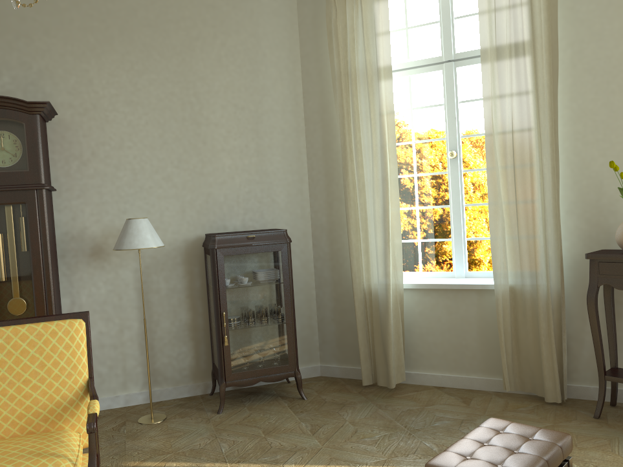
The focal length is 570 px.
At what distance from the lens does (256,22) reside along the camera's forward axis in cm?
502

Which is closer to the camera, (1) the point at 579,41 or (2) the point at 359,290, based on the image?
(1) the point at 579,41

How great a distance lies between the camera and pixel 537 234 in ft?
13.6

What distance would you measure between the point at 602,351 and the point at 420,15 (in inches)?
120

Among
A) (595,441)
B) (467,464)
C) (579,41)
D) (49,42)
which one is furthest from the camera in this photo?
(49,42)

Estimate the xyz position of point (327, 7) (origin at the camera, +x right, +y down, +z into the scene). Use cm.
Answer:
(14, -190, 481)

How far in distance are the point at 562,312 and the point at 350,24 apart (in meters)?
2.80

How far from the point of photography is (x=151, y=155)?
4.77 m

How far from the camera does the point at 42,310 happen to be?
4.09 m

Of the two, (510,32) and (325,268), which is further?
(325,268)

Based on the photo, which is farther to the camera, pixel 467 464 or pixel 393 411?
pixel 393 411

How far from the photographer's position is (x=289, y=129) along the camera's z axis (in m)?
5.14

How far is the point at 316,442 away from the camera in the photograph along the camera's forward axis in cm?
378

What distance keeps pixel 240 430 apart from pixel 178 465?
60 centimetres

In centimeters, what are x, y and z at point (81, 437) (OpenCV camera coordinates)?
(-114, 101, 283)

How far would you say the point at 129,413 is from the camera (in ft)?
15.0

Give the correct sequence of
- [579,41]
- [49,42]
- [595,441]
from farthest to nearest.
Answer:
1. [49,42]
2. [579,41]
3. [595,441]

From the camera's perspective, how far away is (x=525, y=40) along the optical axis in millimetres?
4115

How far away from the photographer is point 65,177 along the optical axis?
4.58 m

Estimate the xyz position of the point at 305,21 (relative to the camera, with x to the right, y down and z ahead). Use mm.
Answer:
(-58, -1889, 5107)

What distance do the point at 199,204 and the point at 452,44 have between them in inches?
99.5

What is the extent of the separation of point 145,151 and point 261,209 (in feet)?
3.60

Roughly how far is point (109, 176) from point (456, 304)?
3.02 metres
